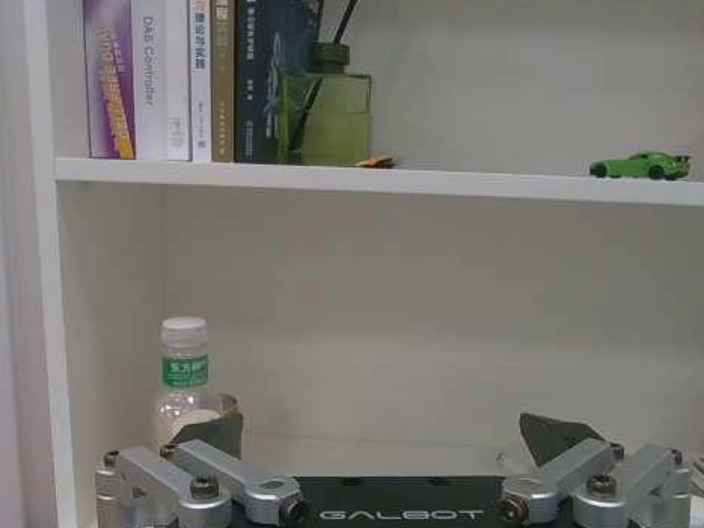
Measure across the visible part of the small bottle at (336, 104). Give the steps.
Physical size ≈ 8.6 cm
Edges: (282, 104), (370, 104)
Size in the image = 370 - 282 = 88 px
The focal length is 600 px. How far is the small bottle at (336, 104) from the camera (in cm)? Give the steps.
Distance = focal length · physical size / size in the image = 600 · 8.6 / 88 = 58.6 cm
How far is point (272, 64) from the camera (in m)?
0.534
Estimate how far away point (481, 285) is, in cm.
72.7
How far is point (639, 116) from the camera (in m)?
0.679
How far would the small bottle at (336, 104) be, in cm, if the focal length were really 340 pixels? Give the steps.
Distance = focal length · physical size / size in the image = 340 · 8.6 / 88 = 33.2 cm
